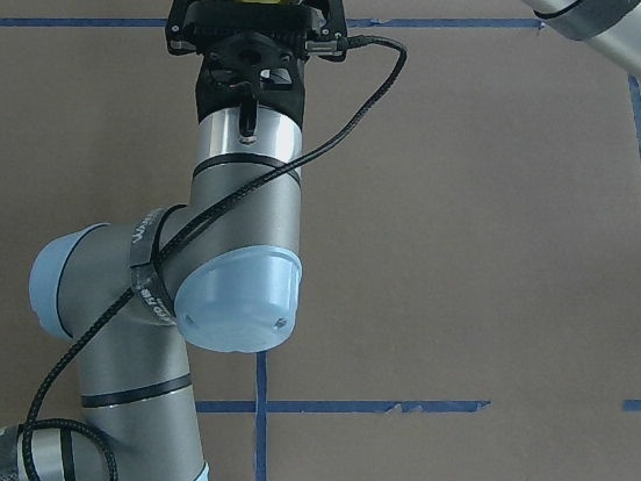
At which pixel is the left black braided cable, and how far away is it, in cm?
(44, 372), 76.4 cm
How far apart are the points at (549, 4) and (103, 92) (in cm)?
57.3
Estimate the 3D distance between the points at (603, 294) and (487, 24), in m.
0.31
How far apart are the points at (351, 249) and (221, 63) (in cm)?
34.6
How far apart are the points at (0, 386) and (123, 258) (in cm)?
32.2
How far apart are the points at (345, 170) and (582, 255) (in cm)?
25.1
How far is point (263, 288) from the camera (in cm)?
48.6
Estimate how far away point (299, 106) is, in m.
0.57
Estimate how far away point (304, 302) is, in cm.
79.1
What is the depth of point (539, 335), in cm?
78.6
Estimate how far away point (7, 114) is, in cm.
85.6
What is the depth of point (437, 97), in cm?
86.6
